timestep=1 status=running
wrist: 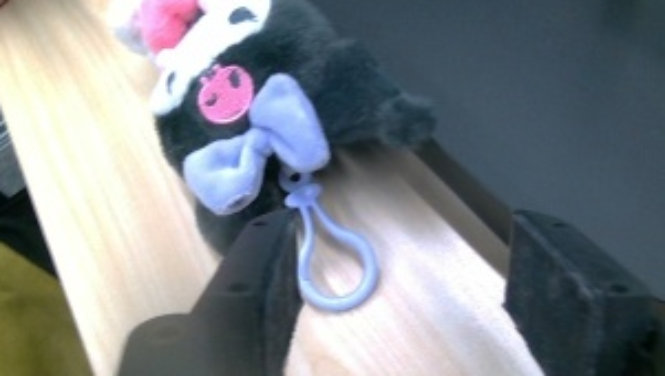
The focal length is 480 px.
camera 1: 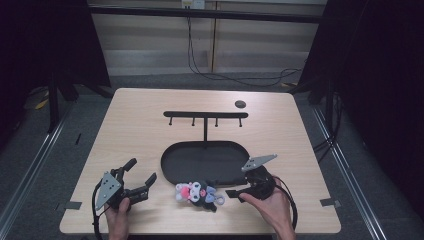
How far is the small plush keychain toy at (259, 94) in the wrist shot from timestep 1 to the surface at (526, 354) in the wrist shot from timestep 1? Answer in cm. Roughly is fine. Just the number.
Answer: 11
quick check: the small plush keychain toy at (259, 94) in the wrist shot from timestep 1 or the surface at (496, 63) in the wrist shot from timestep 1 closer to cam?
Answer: small plush keychain toy at (259, 94) in the wrist shot from timestep 1
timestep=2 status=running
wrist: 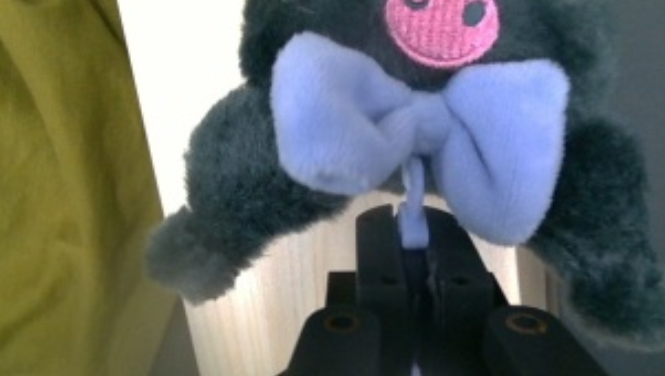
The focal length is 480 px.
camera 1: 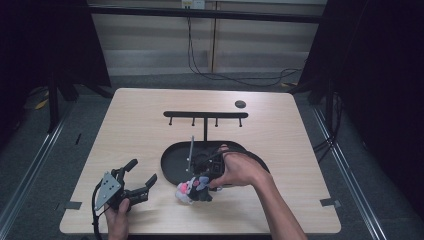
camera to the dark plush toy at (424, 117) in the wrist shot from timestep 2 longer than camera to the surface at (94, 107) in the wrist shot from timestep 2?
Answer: no
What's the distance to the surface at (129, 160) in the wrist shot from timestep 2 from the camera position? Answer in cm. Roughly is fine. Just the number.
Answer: 25
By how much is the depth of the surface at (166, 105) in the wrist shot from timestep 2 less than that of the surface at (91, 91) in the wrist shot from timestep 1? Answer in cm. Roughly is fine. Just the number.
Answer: 6
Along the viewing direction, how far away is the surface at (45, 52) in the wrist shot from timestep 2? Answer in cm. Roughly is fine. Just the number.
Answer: 22
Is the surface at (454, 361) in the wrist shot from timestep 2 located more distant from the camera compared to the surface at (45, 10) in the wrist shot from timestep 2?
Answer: no
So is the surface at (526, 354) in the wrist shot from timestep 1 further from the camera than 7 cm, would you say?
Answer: yes
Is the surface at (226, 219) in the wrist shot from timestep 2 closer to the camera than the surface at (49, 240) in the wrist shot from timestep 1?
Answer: yes
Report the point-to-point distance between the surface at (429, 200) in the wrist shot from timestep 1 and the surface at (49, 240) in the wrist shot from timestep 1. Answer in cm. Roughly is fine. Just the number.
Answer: 16
